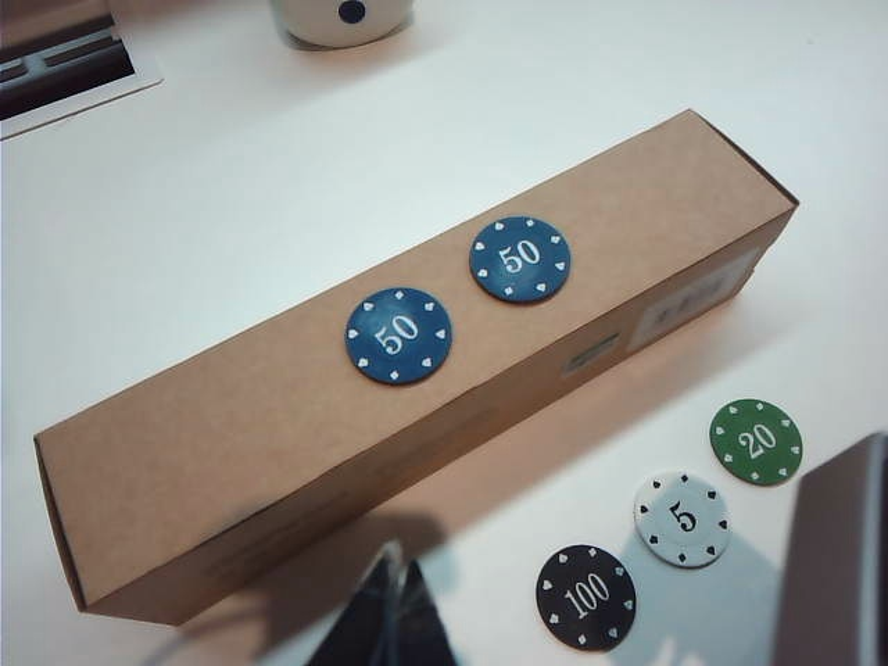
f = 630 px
Question: Which has the narrower real-world width, the green chip seen at column 756, row 440 or the rectangular box seen at column 204, row 472?
Answer: green chip

Question: The rectangular box seen at column 204, row 472 doesn't move. Which way, right or left, does the white chip seen at column 683, row 526 need to travel in the image to reach it?
Answer: left

Question: For the green chip seen at column 756, row 440 to reach the black chip seen at column 587, row 600, which vertical direction in the image does it need to move?
Answer: down

Question: The black chip seen at column 587, row 600 stays where it is. Does the green chip seen at column 756, row 440 need to be moved left or right to reach it?
Answer: left

Question: Robot gripper fingers open to 5 centimeters: is the white chip seen at column 683, row 526 narrow enough to fit between them? Yes or no?
Answer: Yes.

Question: To get the rectangular box seen at column 204, row 472 to the black chip seen at column 587, row 600, which way does it have to go in the frame: down or up?
Answer: down

